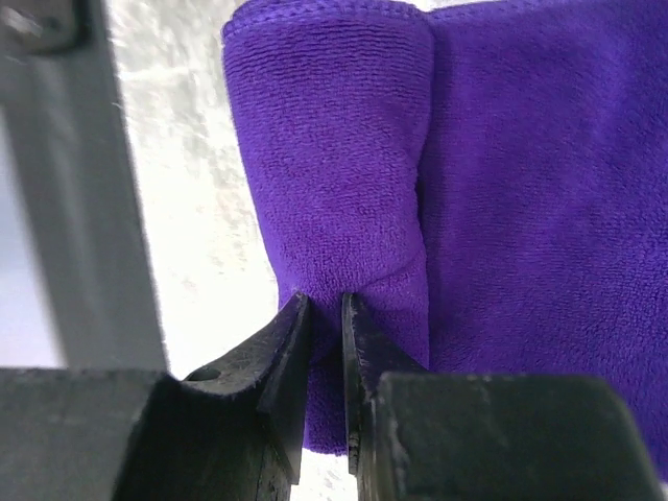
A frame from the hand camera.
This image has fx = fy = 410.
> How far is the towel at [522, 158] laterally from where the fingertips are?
right 6.4 centimeters
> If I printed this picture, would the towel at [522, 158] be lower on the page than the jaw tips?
no
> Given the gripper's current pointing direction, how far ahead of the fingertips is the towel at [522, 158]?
about 2.7 centimeters
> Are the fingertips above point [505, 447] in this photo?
yes
